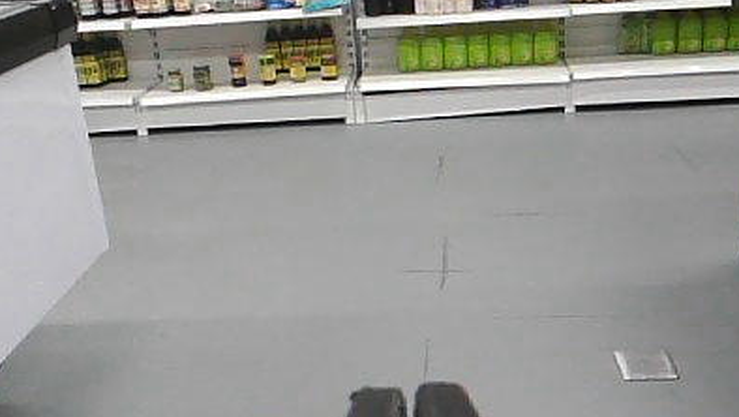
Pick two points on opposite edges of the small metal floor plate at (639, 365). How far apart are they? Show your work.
Actual size ≈ 11.6 cm
Edges: (618, 365), (674, 365)
Size in the image = 674 - 618 = 56 px
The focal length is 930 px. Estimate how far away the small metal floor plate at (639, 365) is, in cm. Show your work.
Depth = focal length · actual size / size in the image = 930 · 11.6 / 56 = 192.6 cm
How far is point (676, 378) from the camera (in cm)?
191.6
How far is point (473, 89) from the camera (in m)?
3.896
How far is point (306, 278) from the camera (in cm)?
250.8
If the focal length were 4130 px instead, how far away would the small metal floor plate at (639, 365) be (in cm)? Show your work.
Depth = focal length · actual size / size in the image = 4130 · 11.6 / 56 = 855.5 cm
